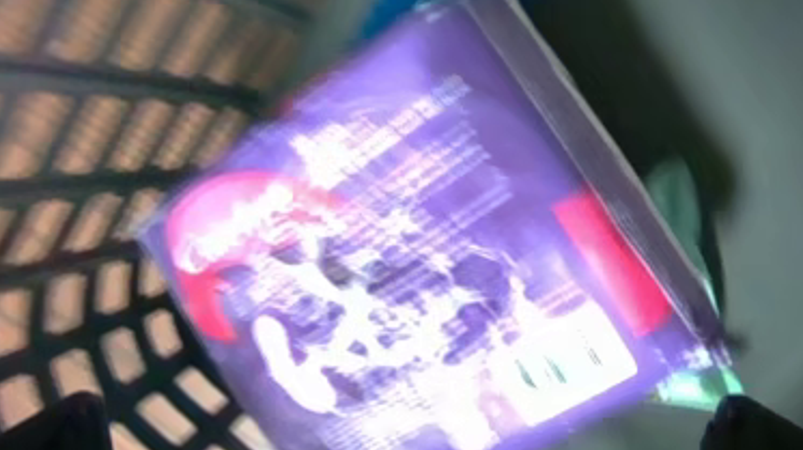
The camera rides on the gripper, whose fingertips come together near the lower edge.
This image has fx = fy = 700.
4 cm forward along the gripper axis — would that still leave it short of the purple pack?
yes

